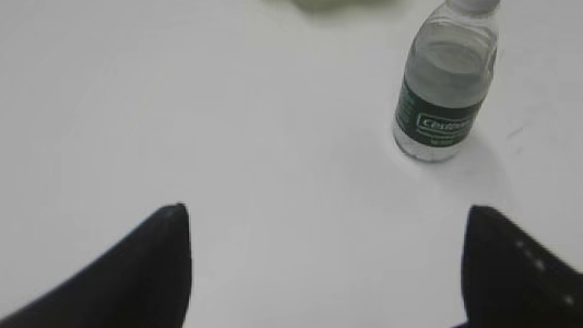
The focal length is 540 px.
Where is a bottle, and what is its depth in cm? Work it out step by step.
Position in the image: (448, 75)
Edges: (409, 52), (492, 70)
Size in the image = √((492 - 409)² + (70 - 52)²) = 85 px
Real size ≈ 5.5 cm
Distance = focal length × real size / size in the image = 540 × 5.5 / 85 = 34.9 cm
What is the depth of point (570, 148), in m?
0.446
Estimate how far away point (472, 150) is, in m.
0.441
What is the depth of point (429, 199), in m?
0.413
